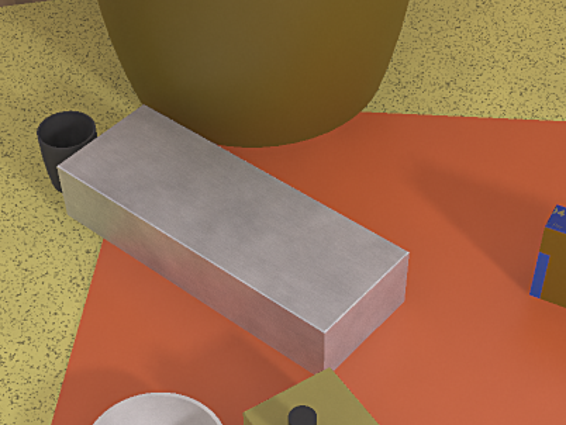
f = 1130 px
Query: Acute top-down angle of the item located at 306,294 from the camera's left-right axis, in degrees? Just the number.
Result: 40
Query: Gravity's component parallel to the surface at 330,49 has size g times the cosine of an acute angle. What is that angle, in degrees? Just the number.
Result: 6
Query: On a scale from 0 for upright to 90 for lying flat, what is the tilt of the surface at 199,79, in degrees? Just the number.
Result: 8
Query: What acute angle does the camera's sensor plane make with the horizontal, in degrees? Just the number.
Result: 46
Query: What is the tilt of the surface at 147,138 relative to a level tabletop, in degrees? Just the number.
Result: 0
